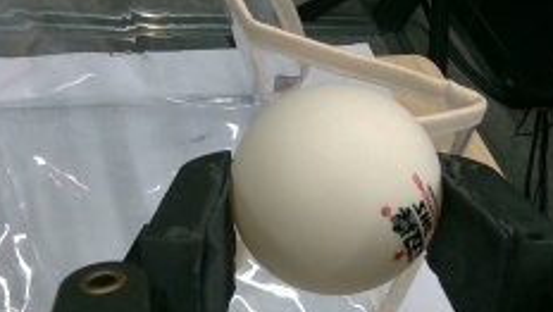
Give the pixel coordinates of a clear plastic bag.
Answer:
(82, 175)

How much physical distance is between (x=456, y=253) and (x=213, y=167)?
0.147 ft

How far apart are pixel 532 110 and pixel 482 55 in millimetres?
231

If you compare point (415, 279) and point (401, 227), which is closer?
point (401, 227)

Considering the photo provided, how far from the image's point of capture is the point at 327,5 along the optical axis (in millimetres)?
1457

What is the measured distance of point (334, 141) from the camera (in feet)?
0.265

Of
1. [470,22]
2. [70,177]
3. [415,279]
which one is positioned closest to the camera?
[70,177]

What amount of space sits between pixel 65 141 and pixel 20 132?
29 mm

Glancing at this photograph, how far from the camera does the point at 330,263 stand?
79 millimetres

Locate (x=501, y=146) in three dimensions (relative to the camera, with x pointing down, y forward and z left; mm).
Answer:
(-27, 1447, -638)

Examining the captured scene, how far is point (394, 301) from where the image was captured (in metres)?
0.322

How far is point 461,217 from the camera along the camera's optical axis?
83mm

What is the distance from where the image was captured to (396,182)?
0.079m

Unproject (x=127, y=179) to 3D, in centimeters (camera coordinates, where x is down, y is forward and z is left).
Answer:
(1.6, 35.5, 10.1)

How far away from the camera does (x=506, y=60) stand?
150.4 cm

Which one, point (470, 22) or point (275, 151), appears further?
point (470, 22)

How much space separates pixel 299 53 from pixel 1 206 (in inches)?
8.66

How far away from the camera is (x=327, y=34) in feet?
4.854
